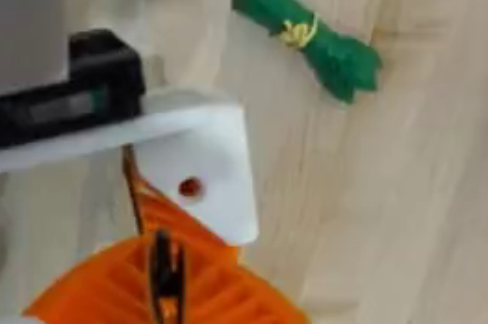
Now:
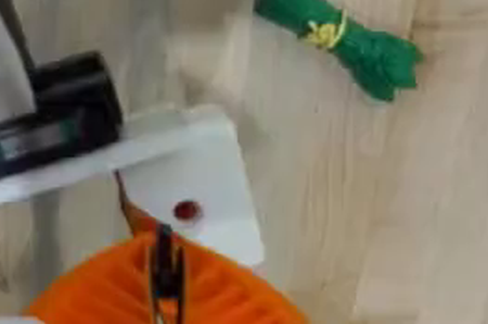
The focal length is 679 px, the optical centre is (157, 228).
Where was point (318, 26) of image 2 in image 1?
[292, 26]
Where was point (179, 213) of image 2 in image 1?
[183, 189]
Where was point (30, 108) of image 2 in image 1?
[63, 76]
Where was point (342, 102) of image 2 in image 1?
[305, 100]
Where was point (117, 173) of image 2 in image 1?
[129, 147]
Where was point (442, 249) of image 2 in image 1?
[383, 243]
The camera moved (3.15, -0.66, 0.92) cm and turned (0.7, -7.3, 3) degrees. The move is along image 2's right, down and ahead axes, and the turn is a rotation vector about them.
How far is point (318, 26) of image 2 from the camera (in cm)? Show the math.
Same point in image 1: (292, 26)
Lens distortion: small
Corrected for the turn = (292, 26) rotated by (-0.7, 7.3, -3) degrees = (373, 19)
Disparity in x = 373 - 318 = 55 px
Pixels from centre = 373 - 157 = 216 px
Depth = (focal length * move right - pixels from centre * move ahead) / disparity = (679 * 3.15 - 216 * 0.92) / 55 = (2138.85 - 198.72) / 55 = 1940.13 / 55 = 35.3 cm
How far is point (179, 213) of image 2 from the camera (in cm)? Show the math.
Same point in image 1: (183, 189)
Lens distortion: small
Corrected for the turn = (183, 189) rotated by (-0.7, 7.3, -3) degrees = (269, 193)
Disparity in x = 269 - 179 = 90 px
Pixels from centre = 269 - 157 = 112 px
Depth = (focal length * move right - pixels from centre * move ahead) / disparity = (679 * 3.15 - 112 * 0.92) / 90 = (2138.85 - 103.04) / 90 = 2035.81 / 90 = 22.6 cm
